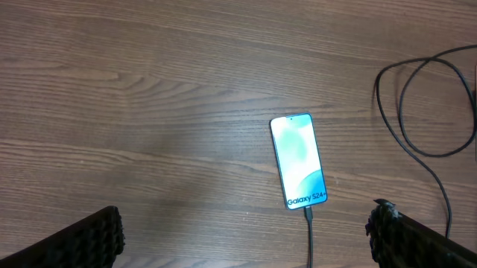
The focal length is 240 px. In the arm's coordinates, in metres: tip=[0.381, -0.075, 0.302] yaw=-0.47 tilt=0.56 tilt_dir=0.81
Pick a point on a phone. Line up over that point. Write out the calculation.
Phone: at (302, 176)
Where the gripper would land: (204, 170)
Offset right in the image ≈ 0.165 m
Offset up in the image ≈ -0.011 m
Image right, in the arm's axes = (cos(yaw), sin(yaw)) = (cos(-0.47), sin(-0.47)) = (0.892, -0.453)
Image up, in the arm's axes = (-sin(yaw), cos(yaw)) = (0.453, 0.892)
Move = offset right × image right + offset up × image up = 0.165 × (0.892, -0.453) + (-0.011) × (0.453, 0.892) = (0.142, -0.085) m
New position = tip + move = (0.381, -0.075) + (0.142, -0.085) = (0.523, -0.160) m
Distance to move = √(0.142² + (-0.085)²) = 0.165 m
Lined up before moving (within 0.02 m)? 0.165 ≥ 0.02, so no
